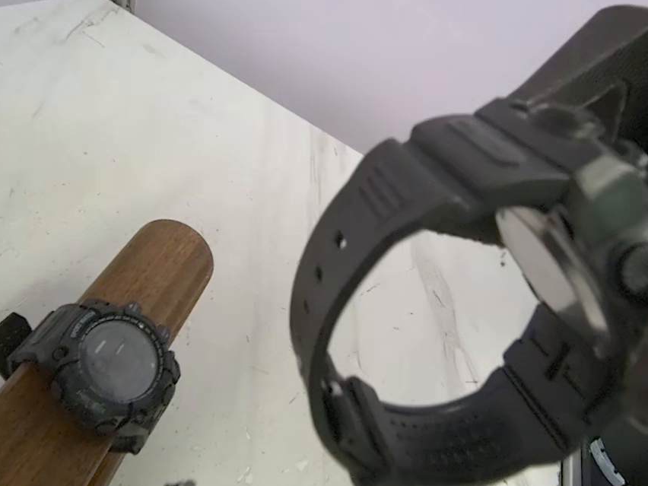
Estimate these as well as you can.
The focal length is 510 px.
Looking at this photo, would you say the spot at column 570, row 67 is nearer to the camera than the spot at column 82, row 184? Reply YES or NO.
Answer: YES.
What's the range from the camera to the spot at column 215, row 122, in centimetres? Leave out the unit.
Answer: 58.6
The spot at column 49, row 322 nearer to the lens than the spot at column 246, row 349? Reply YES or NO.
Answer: YES.
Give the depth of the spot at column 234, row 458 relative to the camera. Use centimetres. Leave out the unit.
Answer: 32.1
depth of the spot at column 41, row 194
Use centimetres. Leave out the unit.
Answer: 41.4
